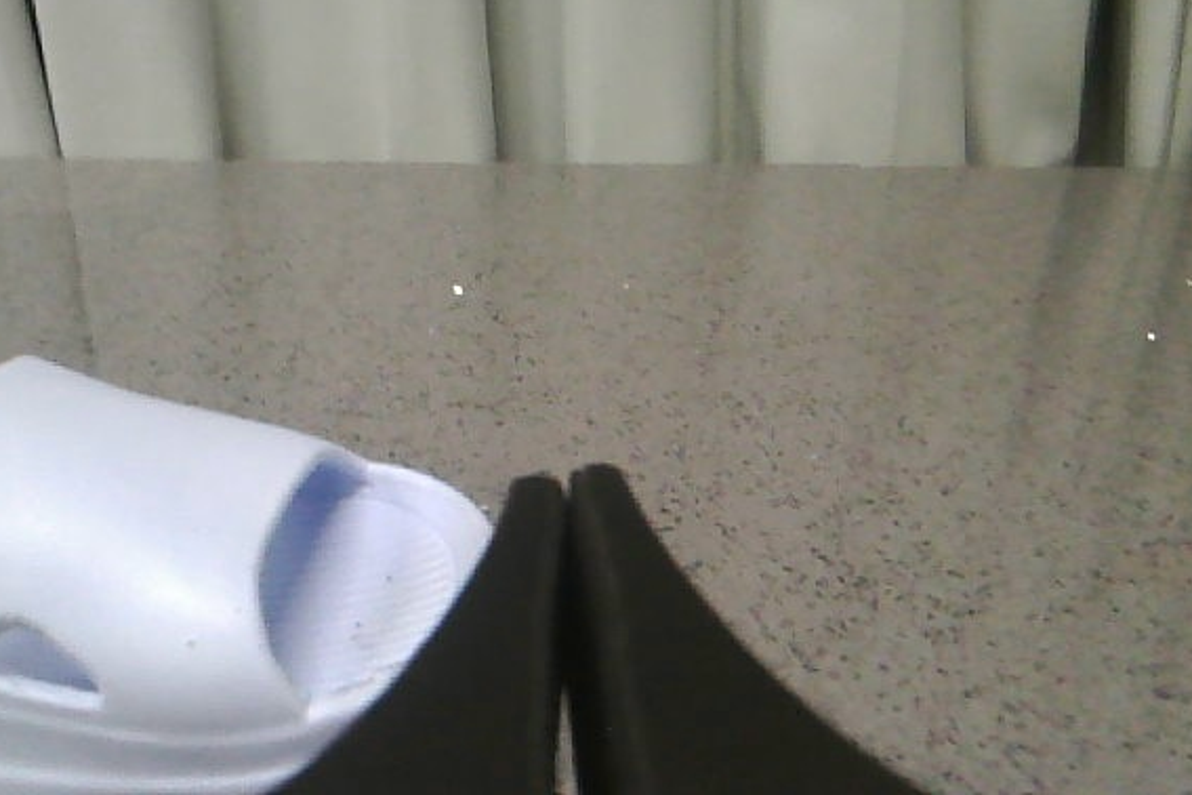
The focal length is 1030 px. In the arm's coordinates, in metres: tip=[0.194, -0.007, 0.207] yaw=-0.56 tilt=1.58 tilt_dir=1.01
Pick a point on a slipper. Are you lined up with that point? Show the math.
Slipper: pixel (156, 596)
Going straight down, the gripper lands: below the image
Error right in the image: about -0.078 m
Error up in the image: about 0.064 m
Image right, in the arm's axes = (cos(yaw), sin(yaw)) = (cos(-0.56), sin(-0.56)) = (0.847, -0.531)
Image up, in the arm's axes = (-sin(yaw), cos(yaw)) = (0.531, 0.847)
Move = error right * image right + error up * image up = -0.078 * (0.847, -0.531) + 0.064 * (0.531, 0.847) = (-0.032, 0.096) m
Goal = tip + move = (0.194, -0.007) + (-0.032, 0.096) = (0.162, 0.089) m
Distance to move = sqrt((-0.032)^2 + 0.096^2) = 0.101 m
Lined up (within 0.02 m)? 0.101 >= 0.02, so no
